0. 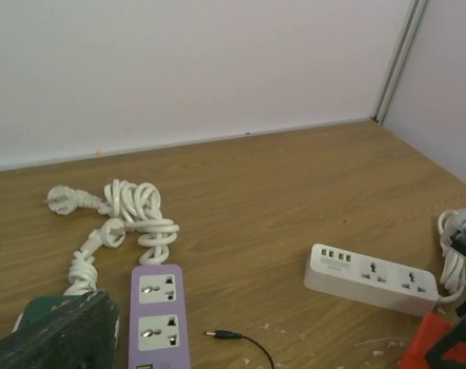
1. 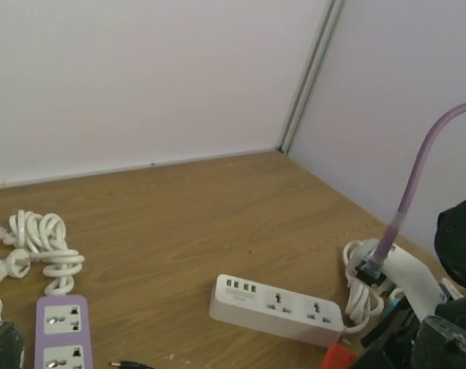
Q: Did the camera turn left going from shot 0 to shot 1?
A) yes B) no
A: B) no
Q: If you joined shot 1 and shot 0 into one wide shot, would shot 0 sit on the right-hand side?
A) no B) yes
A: A) no
